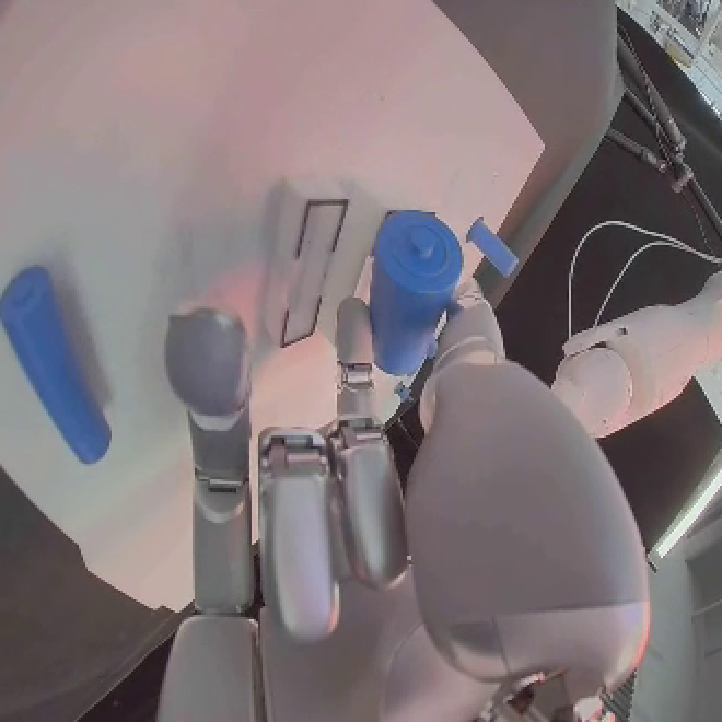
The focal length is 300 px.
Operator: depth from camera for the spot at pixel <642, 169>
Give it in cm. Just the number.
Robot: 42.1
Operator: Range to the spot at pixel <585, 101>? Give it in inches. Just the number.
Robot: 9.2
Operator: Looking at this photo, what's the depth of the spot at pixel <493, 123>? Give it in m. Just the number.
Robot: 0.149
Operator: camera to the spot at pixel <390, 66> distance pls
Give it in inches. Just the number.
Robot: 3.4
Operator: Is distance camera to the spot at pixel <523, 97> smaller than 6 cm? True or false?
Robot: False
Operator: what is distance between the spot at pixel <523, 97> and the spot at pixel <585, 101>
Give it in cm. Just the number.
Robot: 20.0
